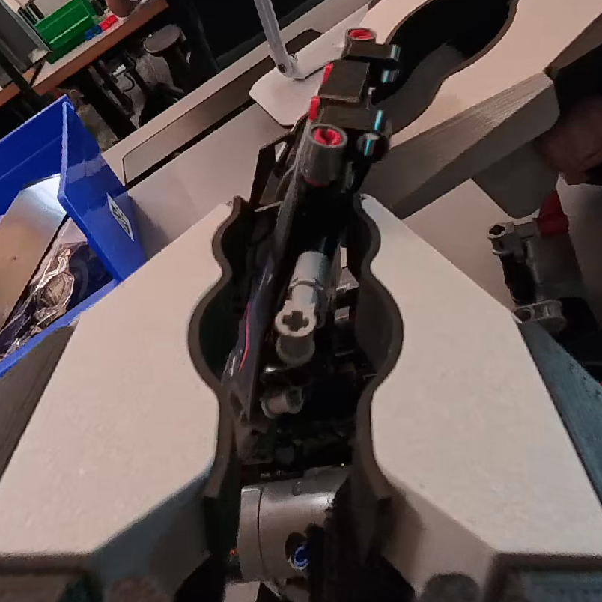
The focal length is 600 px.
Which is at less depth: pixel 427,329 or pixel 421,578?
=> Pixel 421,578.
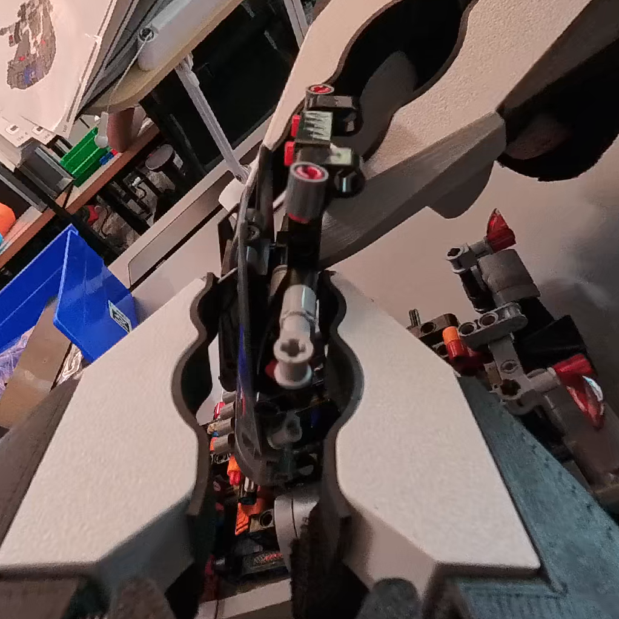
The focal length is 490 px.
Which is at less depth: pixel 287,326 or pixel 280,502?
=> Pixel 287,326.
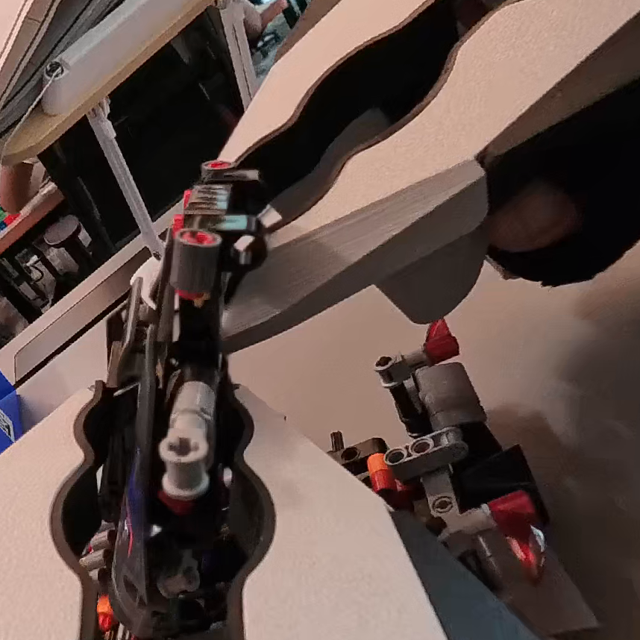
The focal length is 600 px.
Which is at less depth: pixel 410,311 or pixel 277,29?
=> Pixel 410,311.
